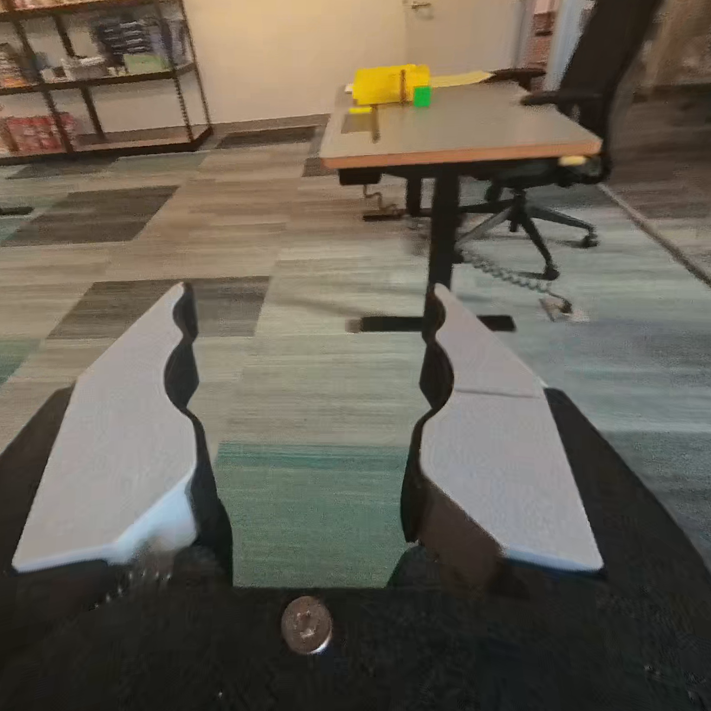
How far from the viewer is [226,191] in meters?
2.948

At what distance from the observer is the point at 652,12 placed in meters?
1.434

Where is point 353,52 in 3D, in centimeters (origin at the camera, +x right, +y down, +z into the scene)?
(-4.6, -277.9, 379.1)

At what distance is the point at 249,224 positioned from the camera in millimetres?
2503

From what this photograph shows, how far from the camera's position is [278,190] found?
9.583 ft

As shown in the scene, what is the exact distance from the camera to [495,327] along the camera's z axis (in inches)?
66.39

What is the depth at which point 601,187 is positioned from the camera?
2.649 metres

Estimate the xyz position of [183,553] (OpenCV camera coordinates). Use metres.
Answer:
(-0.026, 0.029, 0.065)

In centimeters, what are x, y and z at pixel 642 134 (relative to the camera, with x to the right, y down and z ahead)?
(143.0, -113.7, 229.5)

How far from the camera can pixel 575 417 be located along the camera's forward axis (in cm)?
8.9

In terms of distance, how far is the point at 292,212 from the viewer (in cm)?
261.9

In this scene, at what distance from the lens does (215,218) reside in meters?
2.612

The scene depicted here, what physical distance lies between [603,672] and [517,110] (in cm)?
175.6
